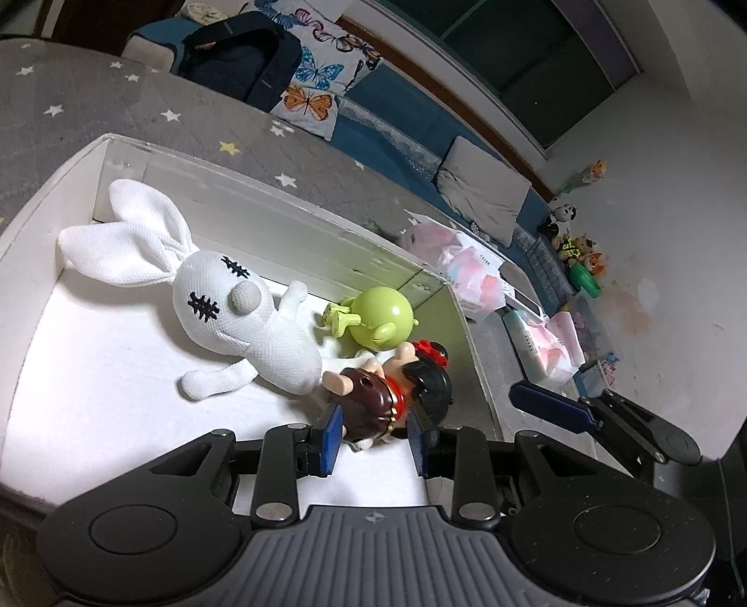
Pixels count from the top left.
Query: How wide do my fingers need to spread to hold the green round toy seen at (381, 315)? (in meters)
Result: 0.063 m wide.
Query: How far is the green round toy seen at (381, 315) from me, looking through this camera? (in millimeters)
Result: Somewhere near 248 mm.
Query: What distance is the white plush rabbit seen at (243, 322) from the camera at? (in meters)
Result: Roughly 0.172 m from the viewpoint.
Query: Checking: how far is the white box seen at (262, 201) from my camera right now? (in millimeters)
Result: 201 mm or so.
